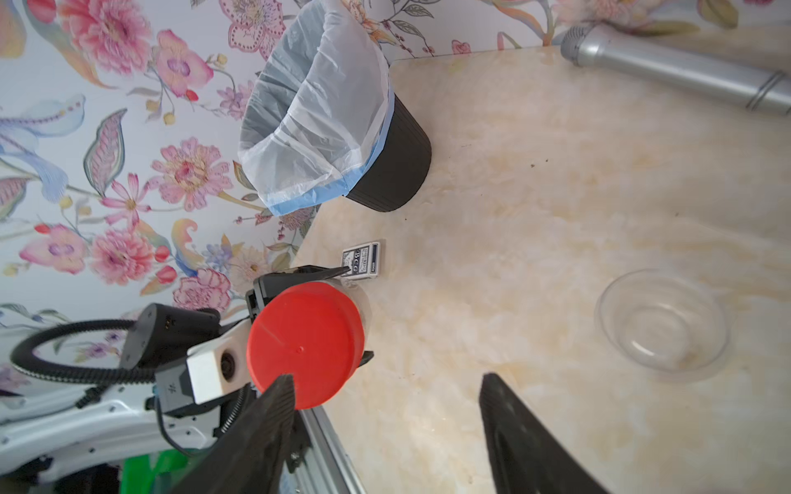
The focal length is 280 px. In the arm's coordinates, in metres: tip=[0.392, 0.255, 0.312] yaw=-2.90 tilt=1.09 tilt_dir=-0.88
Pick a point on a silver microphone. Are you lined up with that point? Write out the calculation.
Silver microphone: pixel (671, 69)
Where the gripper would land if lowered vertically: (563, 389)
Offset right in the image ≈ 0.181 m
Offset up in the image ≈ 0.291 m
Image right, in the arm's axes = (cos(yaw), sin(yaw)) = (cos(-2.90), sin(-2.90)) = (-0.971, -0.239)
Image up, in the arm's axes = (-sin(yaw), cos(yaw)) = (0.239, -0.971)
Move = offset right × image right + offset up × image up = 0.181 × (-0.971, -0.239) + 0.291 × (0.239, -0.971) = (-0.106, -0.326) m
Goal = tip + move = (0.392, 0.255) + (-0.106, -0.326) = (0.286, -0.071) m
Distance to move = √((-0.106)² + (-0.326)²) = 0.343 m
Lined up (within 0.02 m)? 0.343 ≥ 0.02, so no
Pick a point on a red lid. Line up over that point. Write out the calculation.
Red lid: pixel (306, 340)
Where the gripper would land if lowered vertically: (563, 389)
Offset right in the image ≈ -0.084 m
Offset up in the image ≈ 0.025 m
Image right, in the arm's axes = (cos(yaw), sin(yaw)) = (cos(-2.90), sin(-2.90)) = (-0.971, -0.239)
Image up, in the arm's axes = (-sin(yaw), cos(yaw)) = (0.239, -0.971)
Move = offset right × image right + offset up × image up = -0.084 × (-0.971, -0.239) + 0.025 × (0.239, -0.971) = (0.088, -0.004) m
Goal = tip + move = (0.392, 0.255) + (0.088, -0.004) = (0.480, 0.251) m
Distance to move = √(0.088² + (-0.004)²) = 0.088 m
Lined up before moving (within 0.02 m)? 0.088 ≥ 0.02, so no
